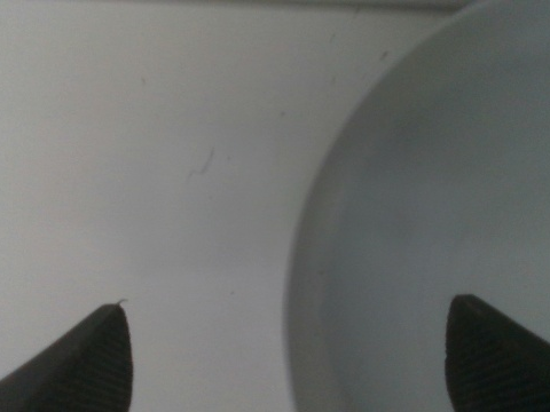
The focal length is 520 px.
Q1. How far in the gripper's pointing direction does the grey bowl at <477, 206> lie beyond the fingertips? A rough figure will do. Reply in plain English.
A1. The forward distance from the fingertips along the gripper's pointing direction to the grey bowl at <477, 206> is 2 in.

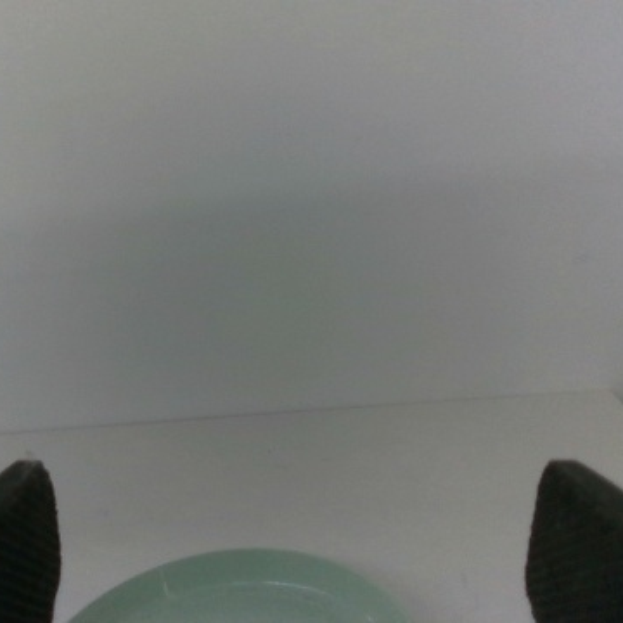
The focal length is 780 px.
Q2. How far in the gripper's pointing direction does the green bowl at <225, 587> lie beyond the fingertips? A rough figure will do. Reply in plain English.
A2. The forward distance from the fingertips along the gripper's pointing direction to the green bowl at <225, 587> is 10 in.

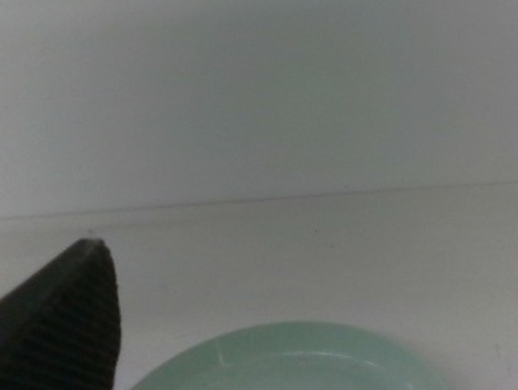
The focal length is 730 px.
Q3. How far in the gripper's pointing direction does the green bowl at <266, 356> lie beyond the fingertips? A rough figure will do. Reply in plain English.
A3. The forward distance from the fingertips along the gripper's pointing direction to the green bowl at <266, 356> is 10 in.

